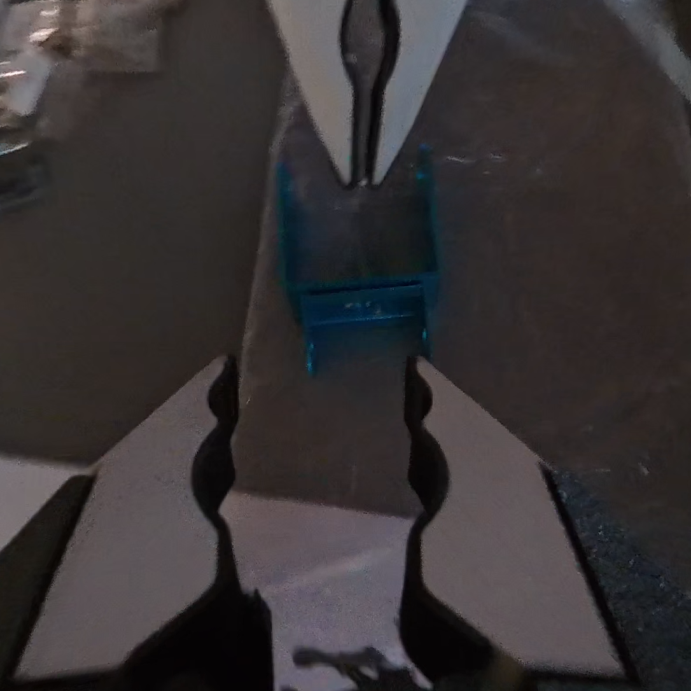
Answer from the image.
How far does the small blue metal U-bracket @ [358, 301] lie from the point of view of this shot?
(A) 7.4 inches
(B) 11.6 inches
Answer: A
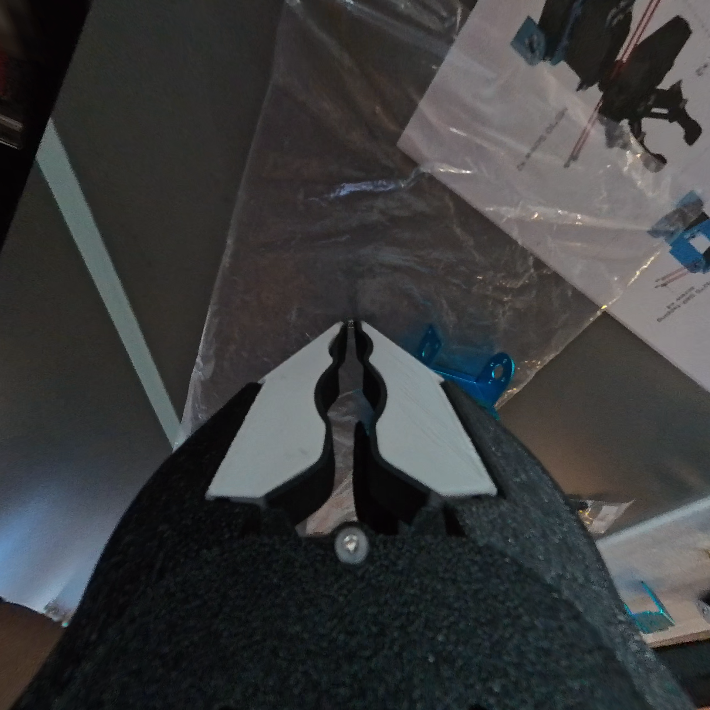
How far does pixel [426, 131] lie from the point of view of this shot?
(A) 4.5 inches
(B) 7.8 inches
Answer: A
